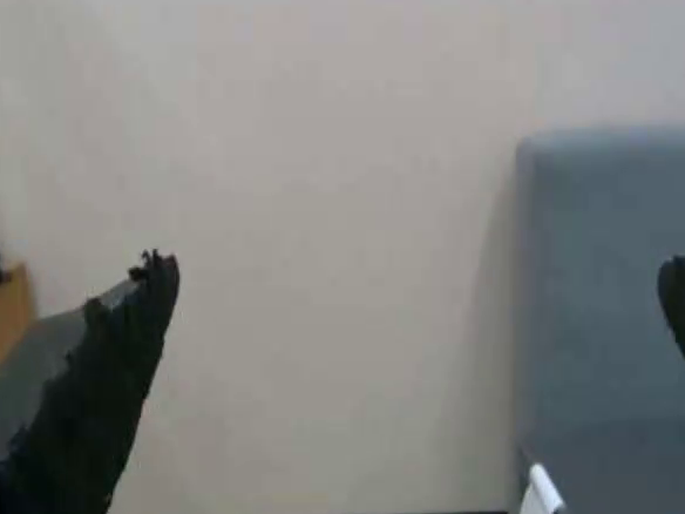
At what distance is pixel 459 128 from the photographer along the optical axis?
36.97 inches

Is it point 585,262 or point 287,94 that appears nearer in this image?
point 585,262

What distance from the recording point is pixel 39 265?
1.009 meters

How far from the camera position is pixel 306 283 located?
0.991 m

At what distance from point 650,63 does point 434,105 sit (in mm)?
353

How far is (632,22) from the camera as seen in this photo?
0.900m

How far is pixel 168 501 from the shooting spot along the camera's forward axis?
1061mm

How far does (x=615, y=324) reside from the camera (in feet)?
2.580

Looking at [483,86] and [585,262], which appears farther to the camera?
[483,86]

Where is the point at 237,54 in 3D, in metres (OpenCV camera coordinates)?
(-0.169, -0.246, 0.939)

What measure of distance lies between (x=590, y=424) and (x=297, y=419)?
0.501m

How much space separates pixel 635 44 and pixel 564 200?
279 millimetres

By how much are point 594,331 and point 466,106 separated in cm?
33.7

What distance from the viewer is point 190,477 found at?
1.052 meters

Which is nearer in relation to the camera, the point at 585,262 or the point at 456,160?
the point at 585,262

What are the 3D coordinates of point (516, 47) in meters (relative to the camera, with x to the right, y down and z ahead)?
(0.282, -0.254, 0.915)

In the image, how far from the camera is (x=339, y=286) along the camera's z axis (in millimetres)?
989

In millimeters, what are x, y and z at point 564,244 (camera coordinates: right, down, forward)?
(314, -13, 792)

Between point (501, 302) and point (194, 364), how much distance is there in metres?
0.547

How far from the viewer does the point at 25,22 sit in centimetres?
94.8

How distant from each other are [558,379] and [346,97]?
0.467 m
